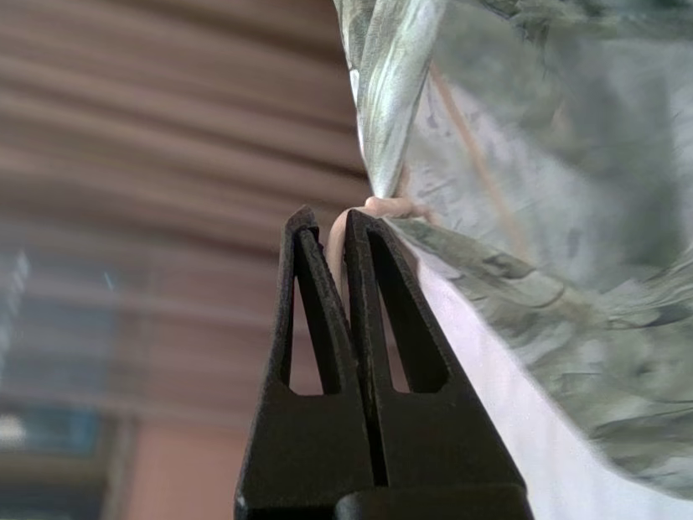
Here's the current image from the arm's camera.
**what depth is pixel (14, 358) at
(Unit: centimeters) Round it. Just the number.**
126

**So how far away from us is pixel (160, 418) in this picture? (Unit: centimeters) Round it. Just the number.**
135

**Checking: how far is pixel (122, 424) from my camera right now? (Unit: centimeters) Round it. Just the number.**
132

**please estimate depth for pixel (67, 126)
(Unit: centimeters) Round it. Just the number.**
132

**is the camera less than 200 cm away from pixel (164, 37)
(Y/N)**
Y

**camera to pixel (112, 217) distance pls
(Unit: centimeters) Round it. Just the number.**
137

